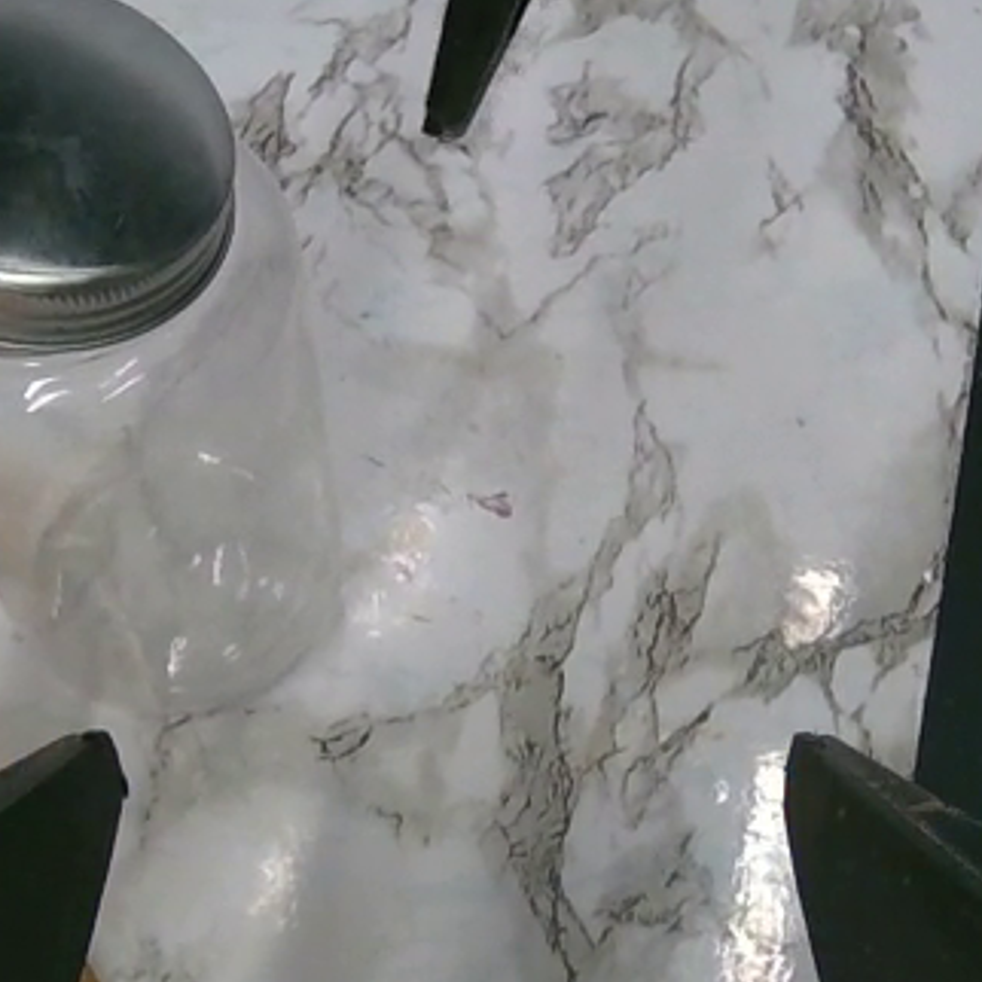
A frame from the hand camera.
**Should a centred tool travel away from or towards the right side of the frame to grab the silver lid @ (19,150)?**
away from

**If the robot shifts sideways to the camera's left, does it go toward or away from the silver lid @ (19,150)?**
toward

